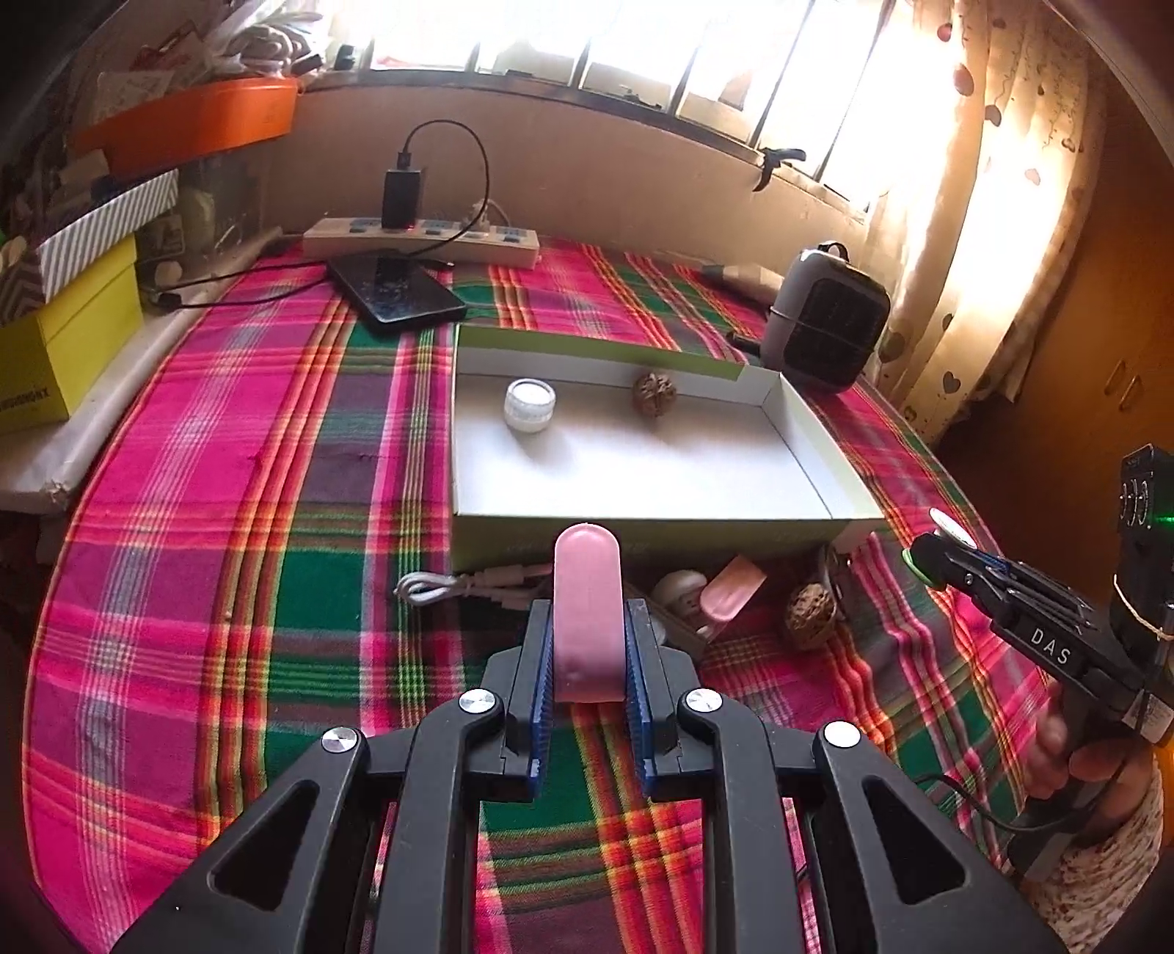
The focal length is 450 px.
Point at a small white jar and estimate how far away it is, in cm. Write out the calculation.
Pixel: (529, 406)
Endpoints: (503, 401), (553, 410)
Size in the image = sqrt((553 - 503)**2 + (410 - 401)**2) = 51 px
Actual size ~ 2.8 cm
Depth = focal length * actual size / size in the image = 450 * 2.8 / 51 = 24.7 cm
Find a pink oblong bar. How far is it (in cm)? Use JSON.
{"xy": [587, 601], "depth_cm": 11.2}
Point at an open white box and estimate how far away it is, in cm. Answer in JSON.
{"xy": [660, 478], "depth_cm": 24.9}
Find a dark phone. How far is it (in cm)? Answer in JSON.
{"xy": [400, 293], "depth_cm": 30.7}
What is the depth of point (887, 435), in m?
0.405
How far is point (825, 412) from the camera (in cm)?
38.3
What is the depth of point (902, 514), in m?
0.307
